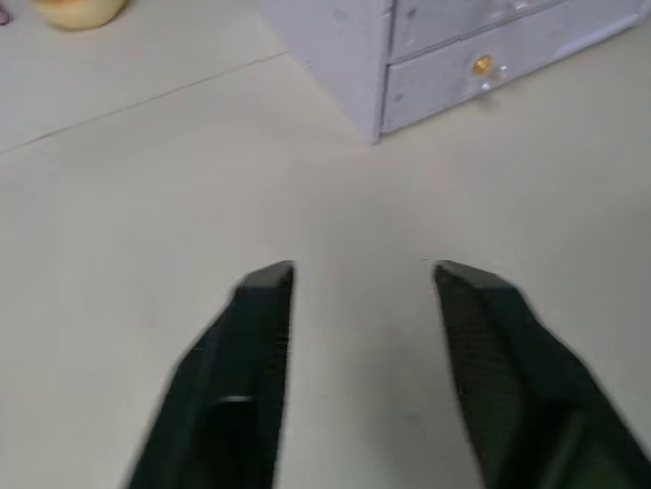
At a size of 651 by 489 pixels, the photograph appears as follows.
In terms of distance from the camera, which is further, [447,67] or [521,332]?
[447,67]

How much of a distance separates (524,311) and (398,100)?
210 millimetres

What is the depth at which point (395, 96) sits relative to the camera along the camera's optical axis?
0.817ft

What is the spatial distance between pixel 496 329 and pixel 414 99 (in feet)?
0.727

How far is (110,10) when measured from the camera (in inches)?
15.17

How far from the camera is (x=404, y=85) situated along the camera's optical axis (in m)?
0.244

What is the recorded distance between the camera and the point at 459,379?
0.274 feet

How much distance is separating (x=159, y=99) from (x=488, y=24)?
249 millimetres

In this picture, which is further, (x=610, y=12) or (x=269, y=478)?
(x=610, y=12)

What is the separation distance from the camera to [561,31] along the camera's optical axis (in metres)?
0.290

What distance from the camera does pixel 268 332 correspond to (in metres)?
0.065

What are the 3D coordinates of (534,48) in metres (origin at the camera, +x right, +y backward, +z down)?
(0.147, -0.284, -0.137)

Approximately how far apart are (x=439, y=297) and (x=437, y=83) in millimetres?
202

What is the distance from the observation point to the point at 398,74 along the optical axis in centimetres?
23.4

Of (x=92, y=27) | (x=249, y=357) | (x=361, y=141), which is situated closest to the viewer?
(x=249, y=357)

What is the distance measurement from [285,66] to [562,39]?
21.6cm

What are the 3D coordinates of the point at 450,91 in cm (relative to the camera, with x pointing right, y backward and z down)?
(8.2, -27.0, -10.1)

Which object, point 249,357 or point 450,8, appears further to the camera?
point 450,8

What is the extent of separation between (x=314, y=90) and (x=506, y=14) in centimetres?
14.7

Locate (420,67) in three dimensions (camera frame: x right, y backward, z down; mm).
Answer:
(56, -238, -103)

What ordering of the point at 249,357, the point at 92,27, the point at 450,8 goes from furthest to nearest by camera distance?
the point at 92,27 > the point at 450,8 > the point at 249,357

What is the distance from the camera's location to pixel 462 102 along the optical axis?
0.306 m

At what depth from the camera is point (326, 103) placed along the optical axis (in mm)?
319
